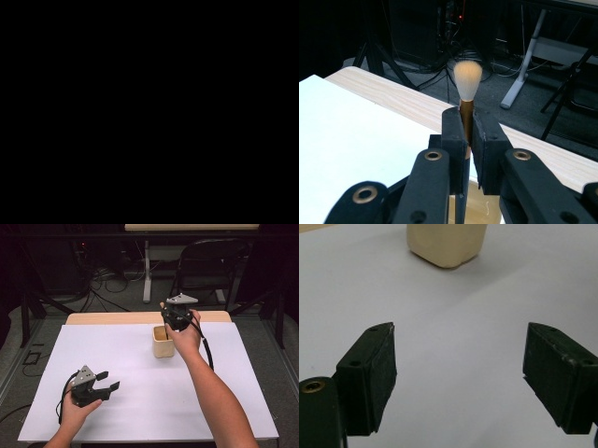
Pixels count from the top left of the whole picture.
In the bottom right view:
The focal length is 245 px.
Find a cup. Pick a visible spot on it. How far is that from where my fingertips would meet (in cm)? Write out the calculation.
Where the fingertips would meet: at (466, 345), depth ≈ 11.2 cm
Cup: at (449, 234), depth ≈ 27.0 cm
Forward = object depth − fingertip depth = 27.0 − 11.2 = 15.8 cm
Right of the fingertips ≈ -0.6 cm
Down from the fingertips ≈ -12.0 cm
Straight-line distance = √(forward² + right² + down²) = √(15.8² + (-0.6)² + (-12.0)²) = 19.8 cm
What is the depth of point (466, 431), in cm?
17.3
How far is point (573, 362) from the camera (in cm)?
7.8
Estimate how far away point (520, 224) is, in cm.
43.3
